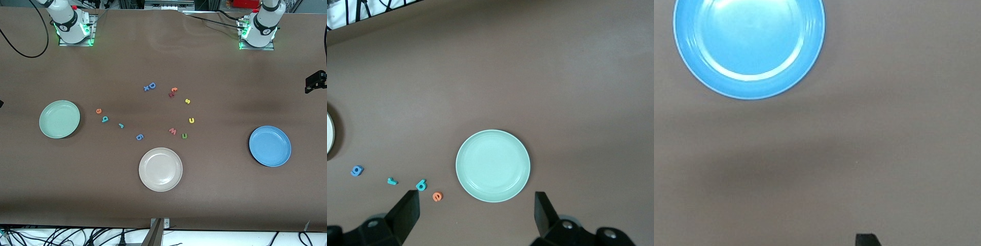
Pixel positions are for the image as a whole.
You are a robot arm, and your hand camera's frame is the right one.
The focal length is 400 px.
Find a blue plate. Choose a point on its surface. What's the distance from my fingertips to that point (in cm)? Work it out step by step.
Where the fingertips would meet: pixel (739, 242), depth ≈ 16.4 cm
Blue plate: pixel (750, 21), depth ≈ 53.5 cm
Ahead = object depth - fingertip depth = 53.5 - 16.4 = 37.1 cm
Right of the fingertips ≈ -0.8 cm
Down from the fingertips ≈ -15.6 cm
Distance = √(ahead² + right² + down²) = √(37.1² + (-0.8)² + (-15.6)²) = 40.3 cm
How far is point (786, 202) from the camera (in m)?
0.586
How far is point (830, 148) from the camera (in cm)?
57.2
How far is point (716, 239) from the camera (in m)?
0.596
